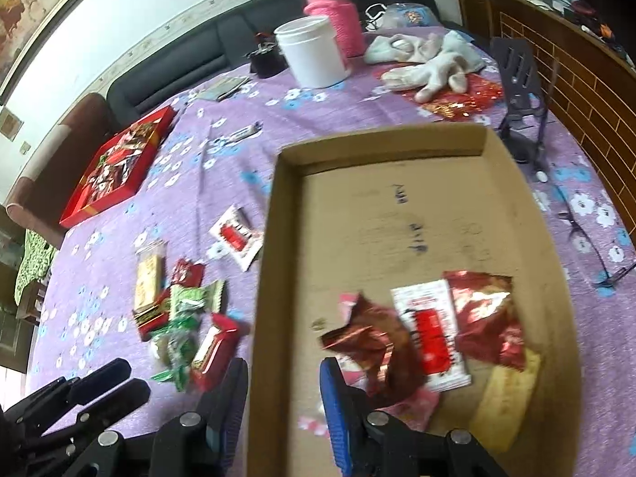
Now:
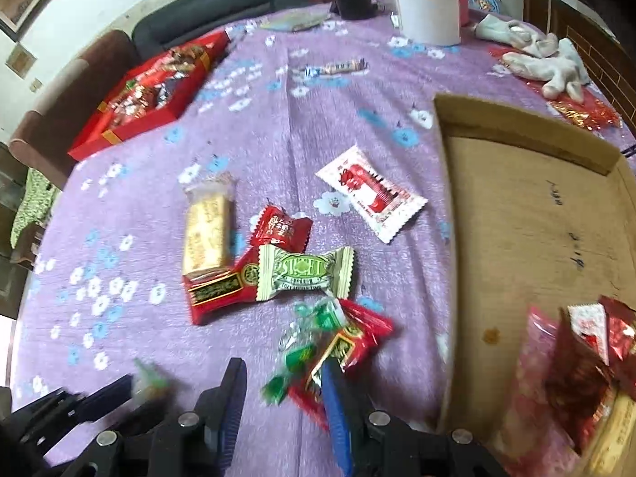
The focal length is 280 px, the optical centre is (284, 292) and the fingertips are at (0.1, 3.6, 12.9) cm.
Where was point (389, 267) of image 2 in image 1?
[247, 287]
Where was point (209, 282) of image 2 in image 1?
[143, 312]
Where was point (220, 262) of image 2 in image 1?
[153, 299]
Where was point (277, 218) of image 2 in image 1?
[181, 266]
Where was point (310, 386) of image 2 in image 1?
[197, 369]
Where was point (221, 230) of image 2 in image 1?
[154, 278]
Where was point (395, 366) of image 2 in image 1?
[247, 353]
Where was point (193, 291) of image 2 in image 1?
[136, 319]
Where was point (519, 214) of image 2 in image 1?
[353, 223]
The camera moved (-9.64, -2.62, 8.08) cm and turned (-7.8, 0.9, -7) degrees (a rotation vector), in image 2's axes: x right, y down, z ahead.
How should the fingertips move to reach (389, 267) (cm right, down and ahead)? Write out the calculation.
Match in image 1: (247, 287)
Lens distortion: small
Without the rotation = (247, 287) rotated by (7.8, -0.9, 7) degrees = (245, 244)
Disparity in x = 245 - 389 = -144 px
Pixels from centre = 245 - 284 = -39 px
Depth = (focal length * move right - pixels from centre * move ahead) / disparity = (280 * (-9.64) - (-39) * 8.08) / (-144) = (-2699.2 - (-315.12)) / (-144) = -2384.08 / (-144) = 16.6 cm
Right of the camera: about 6.5 cm
Down from the camera: about -1.5 cm
From the fingertips = (right, down, depth) - fingertips = (6.5, -1.5, 16.6) - (0.1, 3.6, 12.9) = (6.4, -5.1, 3.7) cm
Would the fingertips close on that exact spot? no
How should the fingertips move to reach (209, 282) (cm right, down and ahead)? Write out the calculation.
Match in image 1: (143, 312)
Lens distortion: too large to triangulate
Estimated depth: about 17.0 cm
Right of the camera = (x - centre x) * depth / focal length = (209 - 284) * 17.0 / 280 = -4.6 cm
Down from the camera = (y - centre y) * depth / focal length = (282 - 292) * 17.0 / 280 = -0.6 cm
From the fingertips = (right, down, depth) - fingertips = (-4.6, -0.6, 17.0) - (0.1, 3.6, 12.9) = (-4.7, -4.2, 4.1) cm
Would the fingertips close on that exact spot? no
